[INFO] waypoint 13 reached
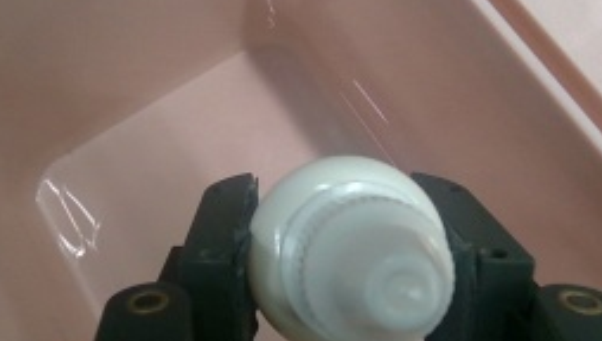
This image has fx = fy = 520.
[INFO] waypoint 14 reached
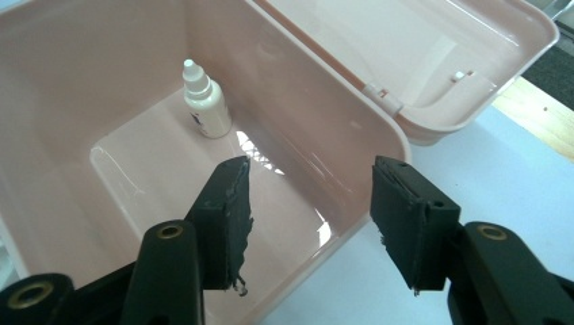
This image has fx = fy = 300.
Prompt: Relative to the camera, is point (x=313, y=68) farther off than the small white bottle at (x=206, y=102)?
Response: no

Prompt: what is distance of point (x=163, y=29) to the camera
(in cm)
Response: 23.6 cm

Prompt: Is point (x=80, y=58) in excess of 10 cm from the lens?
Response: yes

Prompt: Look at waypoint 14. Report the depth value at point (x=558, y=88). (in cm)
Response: 108.1 cm

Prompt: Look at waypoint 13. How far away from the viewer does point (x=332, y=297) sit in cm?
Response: 7.5 cm

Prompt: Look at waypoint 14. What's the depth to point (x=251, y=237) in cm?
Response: 23.8 cm

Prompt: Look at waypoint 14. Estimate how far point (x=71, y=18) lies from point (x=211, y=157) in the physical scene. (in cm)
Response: 13.8 cm

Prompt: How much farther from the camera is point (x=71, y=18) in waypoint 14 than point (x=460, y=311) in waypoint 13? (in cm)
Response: 11.0 cm

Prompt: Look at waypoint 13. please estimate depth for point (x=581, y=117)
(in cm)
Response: 11.9 cm

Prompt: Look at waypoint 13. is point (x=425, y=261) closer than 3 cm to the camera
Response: no

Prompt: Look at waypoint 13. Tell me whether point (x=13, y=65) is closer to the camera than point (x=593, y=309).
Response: no

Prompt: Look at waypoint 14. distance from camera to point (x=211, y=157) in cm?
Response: 26.5 cm

